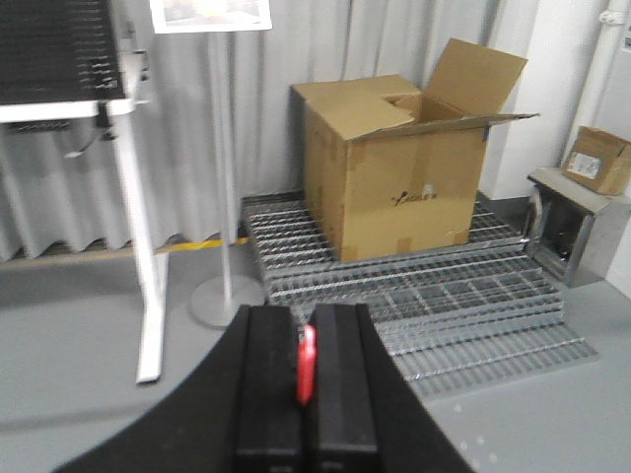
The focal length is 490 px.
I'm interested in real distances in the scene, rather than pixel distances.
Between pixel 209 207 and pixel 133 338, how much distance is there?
64.6cm

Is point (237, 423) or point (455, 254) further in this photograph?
point (455, 254)

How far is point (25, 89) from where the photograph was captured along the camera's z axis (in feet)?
3.415

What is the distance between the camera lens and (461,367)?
4.972 ft

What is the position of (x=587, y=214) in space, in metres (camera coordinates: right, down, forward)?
(1.007, -0.005, 1.754)

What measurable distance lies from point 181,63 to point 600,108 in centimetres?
161.0

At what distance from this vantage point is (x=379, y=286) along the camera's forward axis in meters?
1.632

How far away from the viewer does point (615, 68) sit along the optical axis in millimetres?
1830

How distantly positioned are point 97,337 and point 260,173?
3.079ft

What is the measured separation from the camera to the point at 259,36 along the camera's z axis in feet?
6.052

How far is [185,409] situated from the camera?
77 mm

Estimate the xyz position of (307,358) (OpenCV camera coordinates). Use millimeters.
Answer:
(0, 28, 94)

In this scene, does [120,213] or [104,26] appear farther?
[120,213]

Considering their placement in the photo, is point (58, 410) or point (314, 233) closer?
point (58, 410)

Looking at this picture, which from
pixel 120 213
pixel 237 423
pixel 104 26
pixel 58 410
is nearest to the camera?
pixel 237 423

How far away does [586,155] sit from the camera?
1.835 m

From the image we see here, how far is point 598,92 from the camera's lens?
191.2 cm

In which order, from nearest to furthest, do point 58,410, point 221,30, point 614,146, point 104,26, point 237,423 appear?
point 237,423, point 104,26, point 221,30, point 58,410, point 614,146

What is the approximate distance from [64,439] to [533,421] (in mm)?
1271

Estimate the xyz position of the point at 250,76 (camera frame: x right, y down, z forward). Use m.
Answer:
(-0.211, -0.542, 1.895)

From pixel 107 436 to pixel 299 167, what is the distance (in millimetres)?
1308

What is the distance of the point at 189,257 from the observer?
79.31 inches

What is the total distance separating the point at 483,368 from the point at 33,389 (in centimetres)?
134.6
